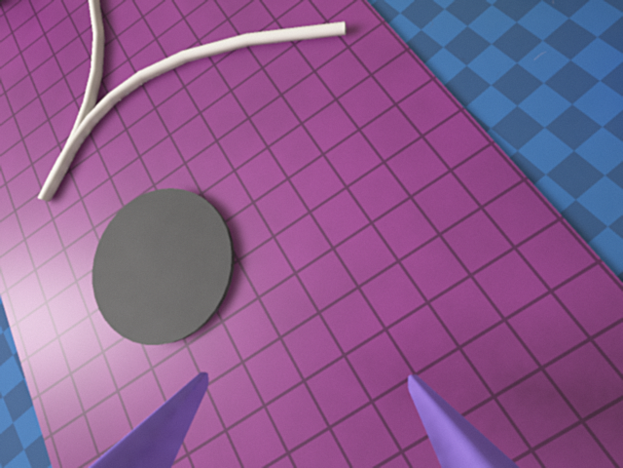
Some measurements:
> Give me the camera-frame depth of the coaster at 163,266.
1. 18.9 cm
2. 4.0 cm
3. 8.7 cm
1. 18.9 cm
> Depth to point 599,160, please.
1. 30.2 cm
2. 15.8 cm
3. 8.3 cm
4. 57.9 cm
2. 15.8 cm
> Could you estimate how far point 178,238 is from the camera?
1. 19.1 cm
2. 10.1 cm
1. 19.1 cm
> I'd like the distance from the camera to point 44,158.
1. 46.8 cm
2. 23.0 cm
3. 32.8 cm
2. 23.0 cm
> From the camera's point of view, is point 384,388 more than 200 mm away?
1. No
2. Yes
1. No
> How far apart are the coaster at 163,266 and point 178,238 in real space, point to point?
1.7 cm
